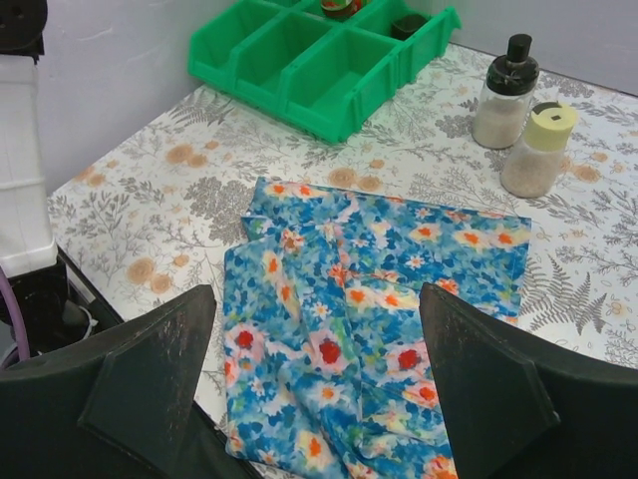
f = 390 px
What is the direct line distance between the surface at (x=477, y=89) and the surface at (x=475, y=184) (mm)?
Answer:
I'd say 205 millimeters.
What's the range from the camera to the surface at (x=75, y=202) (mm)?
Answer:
Maybe 614 millimeters.
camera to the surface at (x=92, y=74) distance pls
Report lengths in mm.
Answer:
625 millimeters from the camera.
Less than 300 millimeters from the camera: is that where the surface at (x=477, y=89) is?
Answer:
No.
